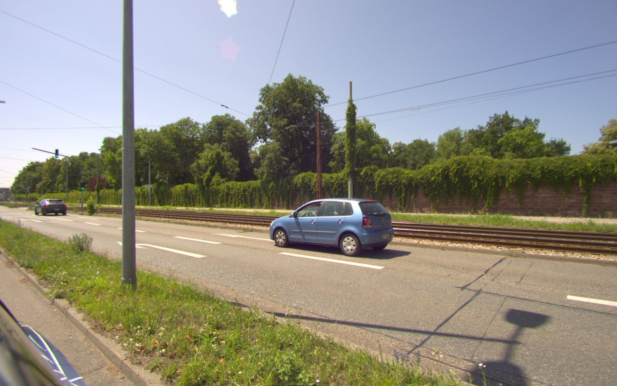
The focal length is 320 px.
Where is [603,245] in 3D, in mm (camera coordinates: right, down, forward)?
(8607, 1508, 9196)

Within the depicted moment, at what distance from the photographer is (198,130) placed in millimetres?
51322

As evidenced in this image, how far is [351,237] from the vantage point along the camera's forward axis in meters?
7.95

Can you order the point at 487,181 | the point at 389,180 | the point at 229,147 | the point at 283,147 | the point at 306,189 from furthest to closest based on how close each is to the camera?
the point at 229,147
the point at 283,147
the point at 306,189
the point at 389,180
the point at 487,181

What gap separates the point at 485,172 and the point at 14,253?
72.4ft

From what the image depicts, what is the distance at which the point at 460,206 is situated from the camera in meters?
21.1

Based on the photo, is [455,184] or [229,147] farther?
[229,147]

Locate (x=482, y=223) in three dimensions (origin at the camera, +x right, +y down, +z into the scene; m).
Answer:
(8.45, 1.44, 15.11)

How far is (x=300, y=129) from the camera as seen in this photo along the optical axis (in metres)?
33.8

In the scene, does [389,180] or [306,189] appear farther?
[306,189]

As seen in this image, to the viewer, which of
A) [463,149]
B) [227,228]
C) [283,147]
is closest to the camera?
[227,228]

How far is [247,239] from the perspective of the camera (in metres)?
11.5

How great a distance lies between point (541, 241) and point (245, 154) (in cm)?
4537

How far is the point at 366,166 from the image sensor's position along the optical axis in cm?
2524

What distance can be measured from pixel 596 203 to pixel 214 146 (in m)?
40.5

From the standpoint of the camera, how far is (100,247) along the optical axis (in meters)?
9.41

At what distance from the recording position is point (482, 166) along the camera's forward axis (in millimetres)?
20059

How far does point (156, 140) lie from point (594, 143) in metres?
85.2

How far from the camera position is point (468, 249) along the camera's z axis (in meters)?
8.63

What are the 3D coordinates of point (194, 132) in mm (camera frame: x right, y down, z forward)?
(-17482, -9308, 51447)

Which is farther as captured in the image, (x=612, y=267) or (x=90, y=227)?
(x=90, y=227)

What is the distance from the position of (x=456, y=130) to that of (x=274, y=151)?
50255 millimetres

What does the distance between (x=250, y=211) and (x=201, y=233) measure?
17.1m
